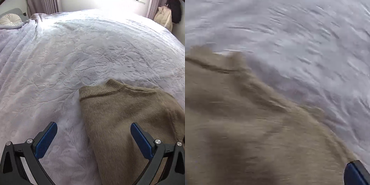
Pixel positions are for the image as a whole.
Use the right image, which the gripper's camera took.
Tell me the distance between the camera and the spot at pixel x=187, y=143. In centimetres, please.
Roughly 17.8 cm

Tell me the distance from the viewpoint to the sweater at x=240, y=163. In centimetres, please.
Roughly 17.0 cm

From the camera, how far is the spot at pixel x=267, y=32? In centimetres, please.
Roughly 28.0 cm

